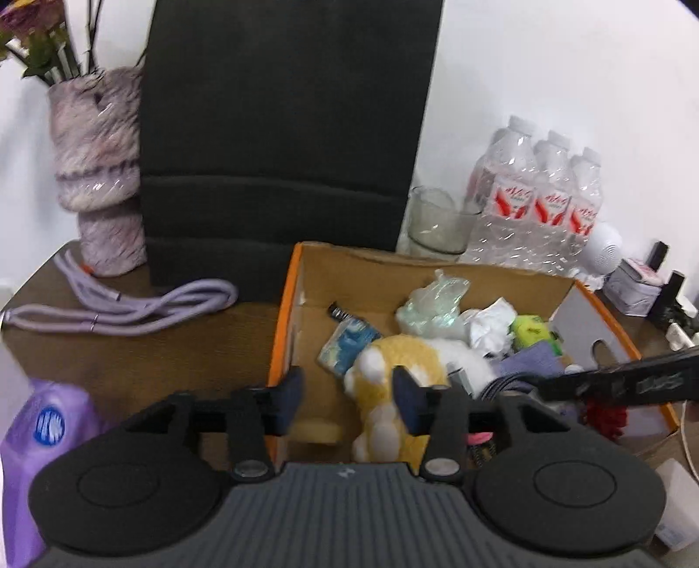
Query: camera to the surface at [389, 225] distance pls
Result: 294 mm, roughly.
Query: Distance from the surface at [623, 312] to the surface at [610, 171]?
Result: roughly 246 mm
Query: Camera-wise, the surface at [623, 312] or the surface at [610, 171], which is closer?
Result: The surface at [610, 171] is closest.
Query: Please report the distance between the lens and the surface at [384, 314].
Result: That's 335 mm.
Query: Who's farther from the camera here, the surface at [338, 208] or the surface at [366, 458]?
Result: My answer is the surface at [338, 208].
